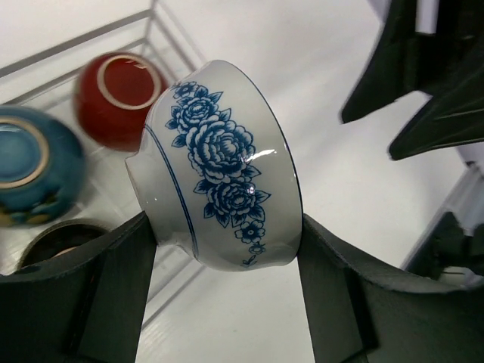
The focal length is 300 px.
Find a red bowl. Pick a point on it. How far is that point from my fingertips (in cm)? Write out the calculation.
Where the fingertips would meet: at (229, 218), depth ≈ 14.9 cm
Red bowl: at (118, 87), depth ≈ 29.8 cm
Ahead = object depth - fingertip depth = 29.8 - 14.9 = 14.9 cm
Right of the fingertips ≈ -11.8 cm
Down from the fingertips ≈ -11.5 cm
Straight-line distance = √(ahead² + right² + down²) = √(14.9² + (-11.8)² + (-11.5)²) = 22.2 cm
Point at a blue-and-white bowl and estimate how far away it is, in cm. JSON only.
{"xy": [212, 172], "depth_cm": 11.5}
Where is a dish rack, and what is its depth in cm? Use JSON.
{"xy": [38, 82], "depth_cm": 36.4}
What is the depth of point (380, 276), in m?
0.07
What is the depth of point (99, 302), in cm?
8.5
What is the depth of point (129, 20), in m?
0.43
